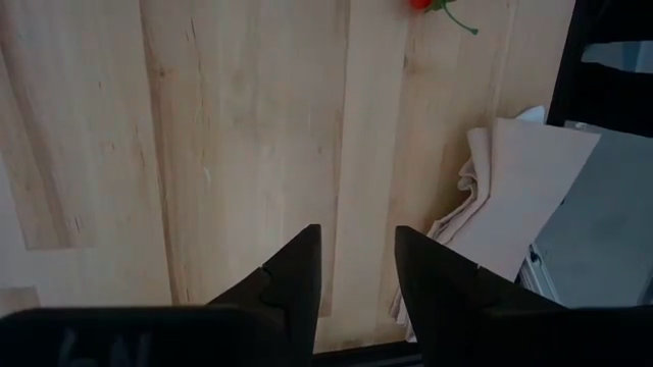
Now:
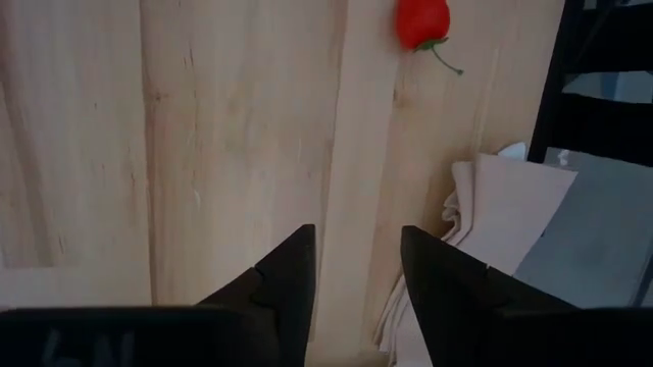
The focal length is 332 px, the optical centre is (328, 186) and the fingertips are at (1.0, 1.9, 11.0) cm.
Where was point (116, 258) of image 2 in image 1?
[132, 239]
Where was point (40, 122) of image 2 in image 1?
[46, 104]
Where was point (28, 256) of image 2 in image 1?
[47, 237]
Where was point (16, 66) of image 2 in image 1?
[18, 47]
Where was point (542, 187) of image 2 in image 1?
[561, 152]
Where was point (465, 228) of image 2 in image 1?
[482, 197]
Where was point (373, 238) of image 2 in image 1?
[388, 211]
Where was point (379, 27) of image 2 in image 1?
out of view
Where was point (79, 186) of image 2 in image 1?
[90, 167]
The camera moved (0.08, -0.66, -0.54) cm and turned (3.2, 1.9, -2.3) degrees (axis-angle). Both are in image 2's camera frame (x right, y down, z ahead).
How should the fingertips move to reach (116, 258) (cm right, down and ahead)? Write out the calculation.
Match in image 1: (132, 239)
Lens distortion: small
Corrected for the turn = (132, 239) rotated by (-3.2, -1.9, 2.3) degrees = (112, 251)
Disparity in y = 251 − 258 = -7 px, too small to triangulate
Depth by eye ≈ 24.9 cm
Right of the camera ≈ -16.1 cm
Down from the camera ≈ 5.5 cm
From the fingertips = (right, down, depth) − fingertips = (-16.1, 5.5, 24.9) − (1.0, 1.9, 11.0) = (-17.1, 3.6, 13.9) cm
Between the fingers? no
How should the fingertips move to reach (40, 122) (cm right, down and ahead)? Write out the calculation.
Match in image 1: (46, 104)
Lens distortion: small, but there's too little parallax to triangulate reliably
Depth by eye ≈ 21.4 cm
Right of the camera ≈ -18.9 cm
Down from the camera ≈ -4.2 cm
From the fingertips = (right, down, depth) − fingertips = (-18.9, -4.2, 21.4) − (1.0, 1.9, 11.0) = (-19.9, -6.1, 10.4) cm
Between the fingers? no
